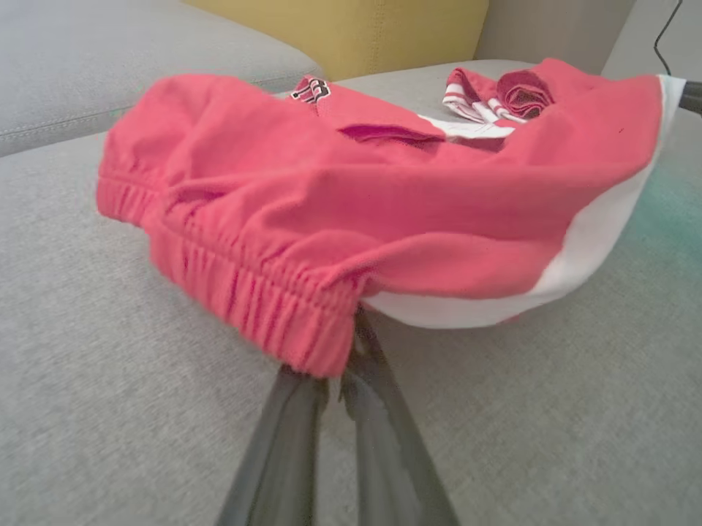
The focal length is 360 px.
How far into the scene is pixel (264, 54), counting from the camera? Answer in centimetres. ~56.7 cm
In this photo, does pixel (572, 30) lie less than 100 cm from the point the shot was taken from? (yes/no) yes
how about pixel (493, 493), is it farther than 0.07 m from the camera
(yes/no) yes
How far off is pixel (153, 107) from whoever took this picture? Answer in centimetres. ~13.3 cm
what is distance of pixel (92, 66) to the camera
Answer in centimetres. ~44.5 cm
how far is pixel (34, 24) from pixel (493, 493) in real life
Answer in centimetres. ~87.9 cm
